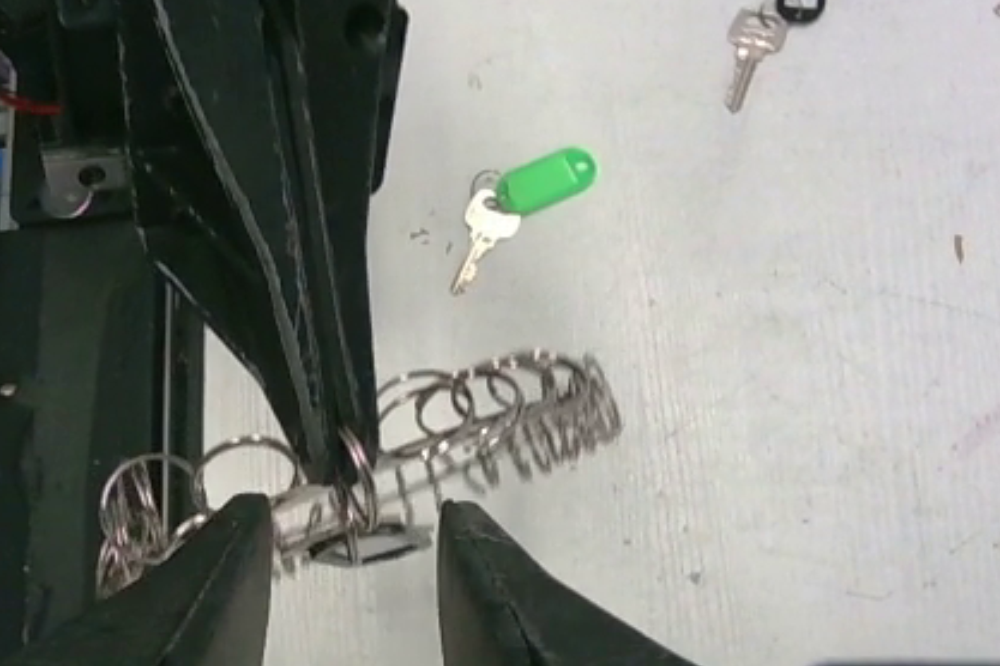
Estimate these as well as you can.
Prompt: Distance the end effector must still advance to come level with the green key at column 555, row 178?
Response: ~11.3 inches

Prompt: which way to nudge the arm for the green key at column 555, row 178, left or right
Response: right

